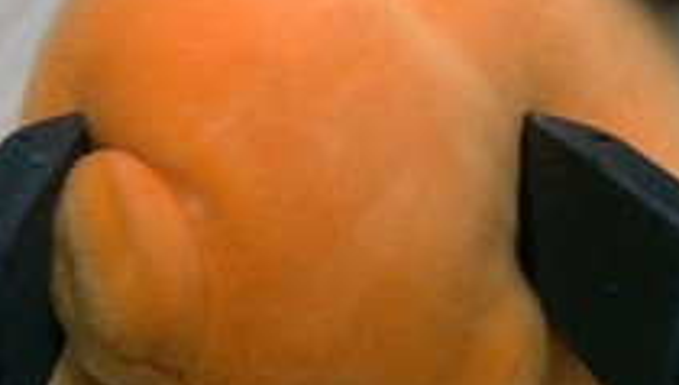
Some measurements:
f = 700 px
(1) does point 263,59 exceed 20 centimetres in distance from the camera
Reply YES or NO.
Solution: NO
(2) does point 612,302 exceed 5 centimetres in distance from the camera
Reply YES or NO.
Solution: YES
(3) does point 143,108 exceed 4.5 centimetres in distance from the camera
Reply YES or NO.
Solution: YES
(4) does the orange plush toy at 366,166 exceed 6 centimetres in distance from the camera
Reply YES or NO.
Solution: YES
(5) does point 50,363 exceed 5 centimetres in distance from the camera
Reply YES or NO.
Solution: YES
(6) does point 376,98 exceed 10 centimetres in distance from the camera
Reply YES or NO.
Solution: NO
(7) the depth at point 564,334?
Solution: 9.1 centimetres
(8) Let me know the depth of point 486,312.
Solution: 8.8 centimetres
